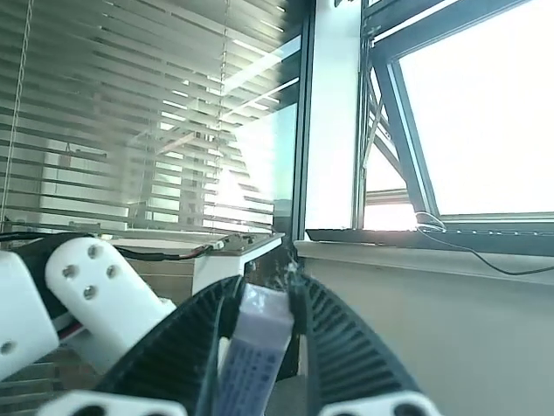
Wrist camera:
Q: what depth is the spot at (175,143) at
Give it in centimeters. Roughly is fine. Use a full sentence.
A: The spot at (175,143) has a depth from the camera of 67 cm.
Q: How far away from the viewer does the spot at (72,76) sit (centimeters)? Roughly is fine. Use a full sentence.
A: Relative to the camera, the spot at (72,76) sits at a depth of 60 cm.
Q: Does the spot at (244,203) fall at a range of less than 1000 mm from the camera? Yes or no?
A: Yes.
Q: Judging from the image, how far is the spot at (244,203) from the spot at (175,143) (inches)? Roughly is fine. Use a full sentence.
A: distance from the spot at (244,203) to the spot at (175,143) is roughly 6 in
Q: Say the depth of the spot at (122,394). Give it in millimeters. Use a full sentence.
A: From the lens, the spot at (122,394) is about 78 mm away.
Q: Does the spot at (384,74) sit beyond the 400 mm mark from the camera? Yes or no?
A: Yes.
